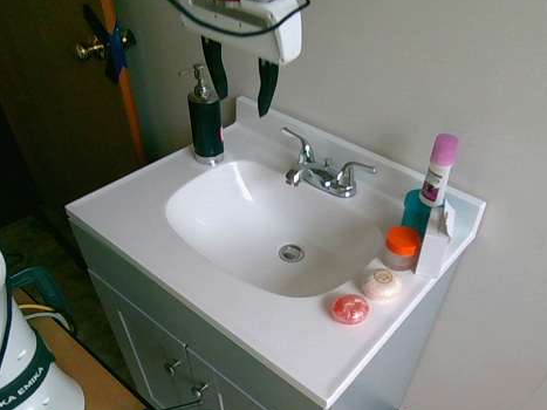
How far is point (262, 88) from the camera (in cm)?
74.0
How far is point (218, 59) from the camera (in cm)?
75.6
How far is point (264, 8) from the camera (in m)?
0.629
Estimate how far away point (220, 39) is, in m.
0.719
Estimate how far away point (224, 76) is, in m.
0.787
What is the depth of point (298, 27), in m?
0.668
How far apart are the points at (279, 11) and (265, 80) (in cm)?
11.2
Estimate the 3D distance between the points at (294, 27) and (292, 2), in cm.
3.1
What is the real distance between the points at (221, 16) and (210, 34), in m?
0.039
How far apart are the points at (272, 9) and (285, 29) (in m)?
0.032
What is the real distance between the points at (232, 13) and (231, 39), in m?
0.046
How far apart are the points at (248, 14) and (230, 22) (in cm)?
5.5
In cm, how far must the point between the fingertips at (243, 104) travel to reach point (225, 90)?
4.1
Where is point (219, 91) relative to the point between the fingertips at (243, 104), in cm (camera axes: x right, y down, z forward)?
-4.0, -2.1, -0.2
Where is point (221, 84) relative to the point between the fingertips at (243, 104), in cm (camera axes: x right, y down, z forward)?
-3.5, -3.1, -0.9
